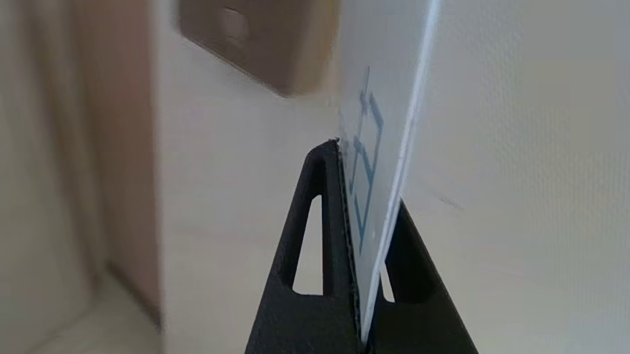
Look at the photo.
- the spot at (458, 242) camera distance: 18cm
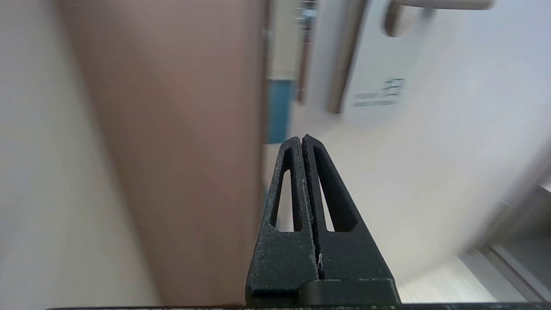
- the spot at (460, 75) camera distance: 52cm
